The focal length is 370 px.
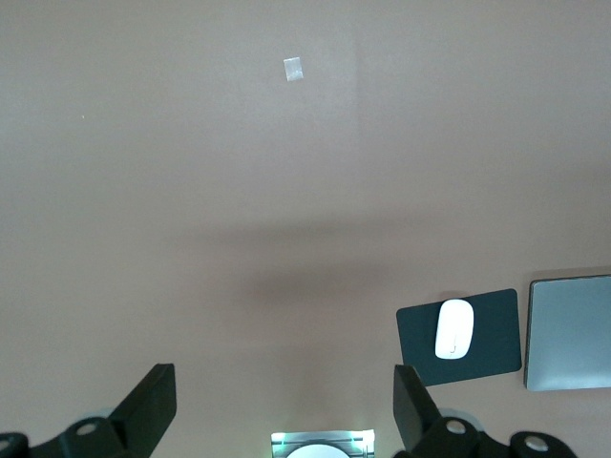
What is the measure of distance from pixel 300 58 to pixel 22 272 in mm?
576

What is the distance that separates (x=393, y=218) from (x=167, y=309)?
411 millimetres

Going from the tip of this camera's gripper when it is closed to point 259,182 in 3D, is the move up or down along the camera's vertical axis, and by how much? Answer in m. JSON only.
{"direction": "up", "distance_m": 0.141}

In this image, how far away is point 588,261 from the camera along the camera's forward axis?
606mm

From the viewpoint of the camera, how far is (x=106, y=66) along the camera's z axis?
53.9 cm

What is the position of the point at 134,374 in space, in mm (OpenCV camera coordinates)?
(-316, 256, 665)

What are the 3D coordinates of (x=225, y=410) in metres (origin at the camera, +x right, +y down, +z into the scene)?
(-0.153, 0.329, 0.682)

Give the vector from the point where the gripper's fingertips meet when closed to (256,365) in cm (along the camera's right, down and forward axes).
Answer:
(-8.3, 17.4, 49.4)

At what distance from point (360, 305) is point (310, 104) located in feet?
1.101

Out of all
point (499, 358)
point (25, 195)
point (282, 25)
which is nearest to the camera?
point (282, 25)

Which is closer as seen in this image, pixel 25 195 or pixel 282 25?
pixel 282 25

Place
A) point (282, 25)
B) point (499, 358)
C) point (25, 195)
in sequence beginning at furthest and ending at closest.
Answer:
point (499, 358) → point (25, 195) → point (282, 25)

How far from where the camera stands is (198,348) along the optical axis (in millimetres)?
651

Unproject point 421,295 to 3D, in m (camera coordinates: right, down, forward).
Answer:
(0.191, 0.105, 0.623)

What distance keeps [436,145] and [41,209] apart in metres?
0.635

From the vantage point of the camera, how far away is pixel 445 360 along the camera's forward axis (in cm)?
65.0

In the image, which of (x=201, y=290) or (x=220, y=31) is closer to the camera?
(x=220, y=31)

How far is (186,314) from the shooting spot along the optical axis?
0.635 meters

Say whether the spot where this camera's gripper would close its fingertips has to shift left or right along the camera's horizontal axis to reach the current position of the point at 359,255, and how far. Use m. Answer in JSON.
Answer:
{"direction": "right", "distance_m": 0.094}

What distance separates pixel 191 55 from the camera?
535 mm

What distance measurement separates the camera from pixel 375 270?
0.613 meters

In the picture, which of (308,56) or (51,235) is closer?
(308,56)

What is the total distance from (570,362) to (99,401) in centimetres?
85.2

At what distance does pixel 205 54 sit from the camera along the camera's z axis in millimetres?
534

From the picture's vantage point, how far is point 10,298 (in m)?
0.631

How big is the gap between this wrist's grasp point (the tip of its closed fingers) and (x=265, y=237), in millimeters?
444

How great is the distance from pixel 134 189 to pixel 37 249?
0.200m
